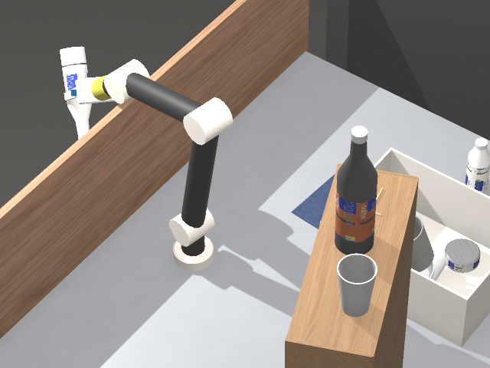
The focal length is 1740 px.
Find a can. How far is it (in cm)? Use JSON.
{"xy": [462, 255], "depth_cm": 414.5}
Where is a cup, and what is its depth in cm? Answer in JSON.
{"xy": [356, 283], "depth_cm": 317.0}
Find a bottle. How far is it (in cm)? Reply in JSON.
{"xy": [71, 74], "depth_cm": 420.4}
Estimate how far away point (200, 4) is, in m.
6.051
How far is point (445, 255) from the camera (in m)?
4.157
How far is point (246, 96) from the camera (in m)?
4.538
